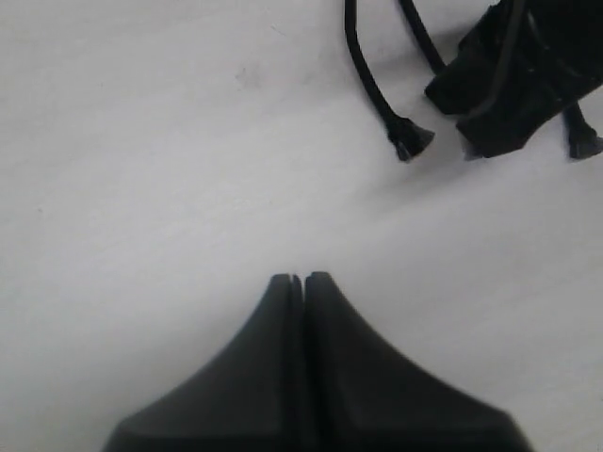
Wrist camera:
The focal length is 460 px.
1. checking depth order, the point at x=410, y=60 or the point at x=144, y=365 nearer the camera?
the point at x=144, y=365
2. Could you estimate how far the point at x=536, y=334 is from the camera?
27.1 cm
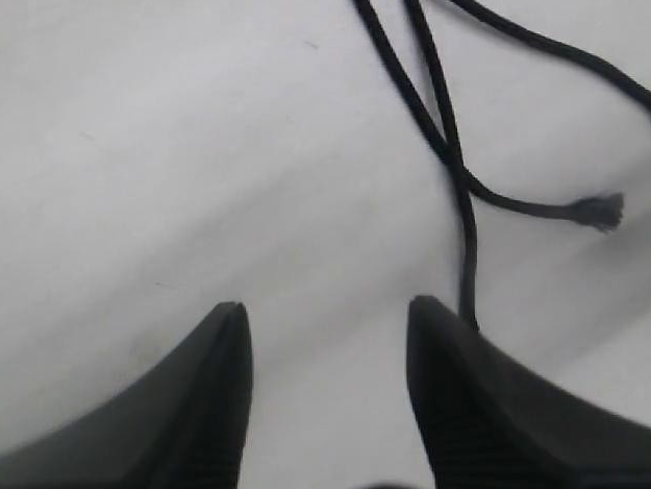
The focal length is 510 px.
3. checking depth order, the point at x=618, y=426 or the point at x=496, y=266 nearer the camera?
the point at x=618, y=426
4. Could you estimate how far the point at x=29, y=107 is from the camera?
22.8 cm
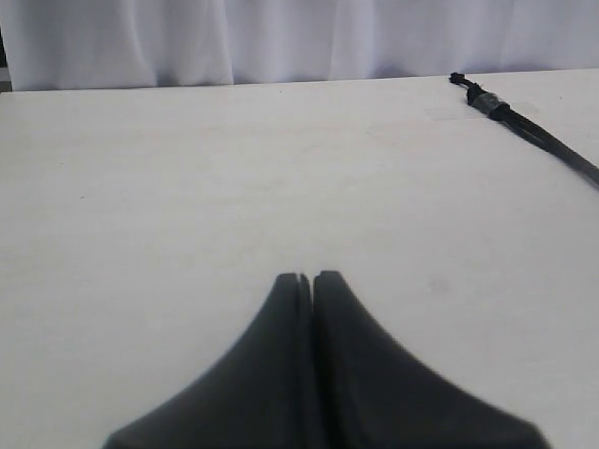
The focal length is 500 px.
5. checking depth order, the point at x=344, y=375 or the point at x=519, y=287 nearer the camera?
the point at x=344, y=375
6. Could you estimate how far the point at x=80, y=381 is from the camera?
30.5 cm
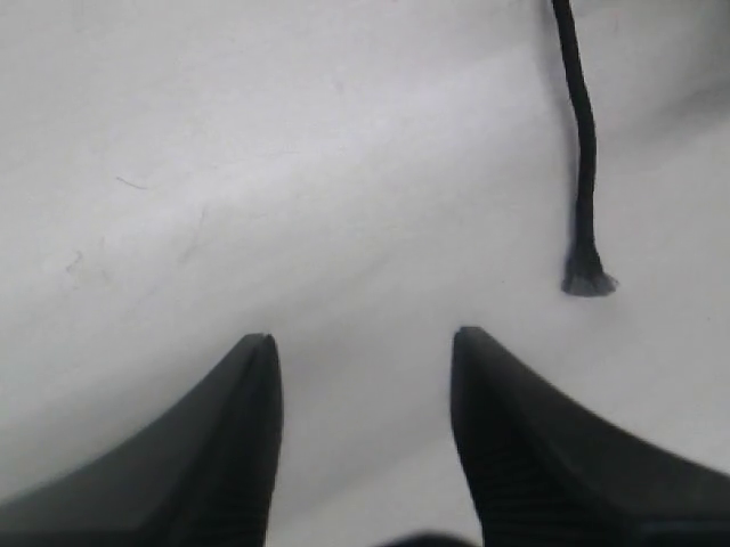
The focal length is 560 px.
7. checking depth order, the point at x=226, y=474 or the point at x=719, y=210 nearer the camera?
the point at x=226, y=474
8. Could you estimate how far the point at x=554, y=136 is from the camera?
24.5 cm
